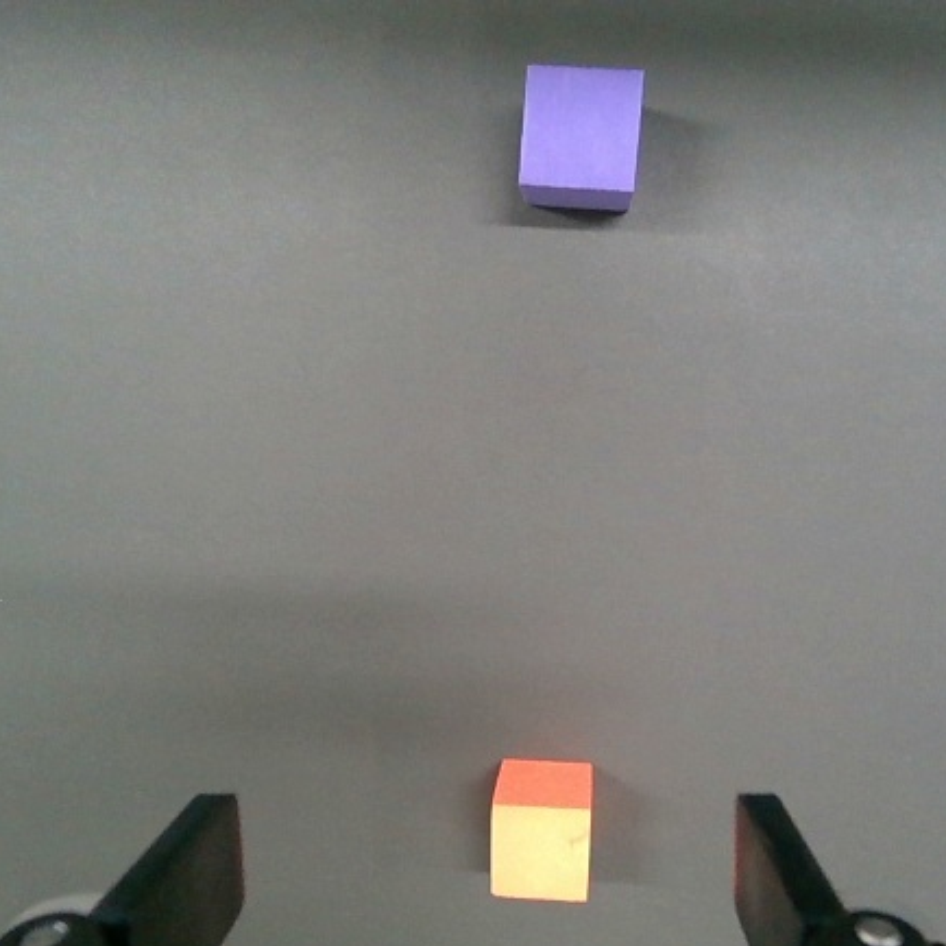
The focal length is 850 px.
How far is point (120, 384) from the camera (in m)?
0.54
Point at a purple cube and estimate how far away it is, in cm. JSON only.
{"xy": [580, 118], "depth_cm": 44.1}
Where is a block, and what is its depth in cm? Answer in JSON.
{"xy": [543, 801], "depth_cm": 51.6}
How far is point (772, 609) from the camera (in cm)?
53.2
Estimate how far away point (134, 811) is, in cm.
59.2
